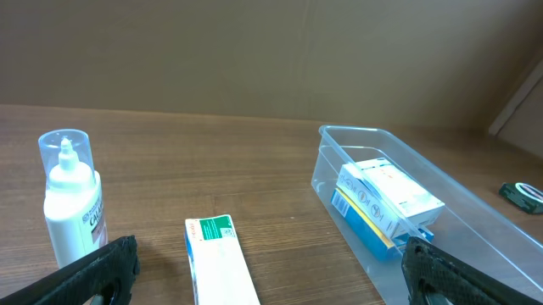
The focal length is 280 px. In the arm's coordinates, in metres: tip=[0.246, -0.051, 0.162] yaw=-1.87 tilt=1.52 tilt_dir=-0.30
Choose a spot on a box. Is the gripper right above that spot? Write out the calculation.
Box: at (365, 190)
Spot straight below the gripper: below the picture
Offset right in the picture ~ 0.126 m
Offset up in the picture ~ 0.203 m
Picture right, in the arm's axes = (cos(yaw), sin(yaw)) = (cos(-1.87), sin(-1.87)) = (-0.295, -0.956)
Picture up, in the arm's axes = (-sin(yaw), cos(yaw)) = (0.956, -0.295)
Move = offset right * picture right + offset up * picture up = 0.126 * (-0.295, -0.956) + 0.203 * (0.956, -0.295) = (0.157, -0.180) m
Goal = tip + move = (0.246, -0.051) + (0.157, -0.180) = (0.403, -0.231) m
Length of the move = sqrt(0.157**2 + (-0.180)**2) = 0.239 m
Lined up (within 0.02 m)? 0.239 >= 0.02, so no
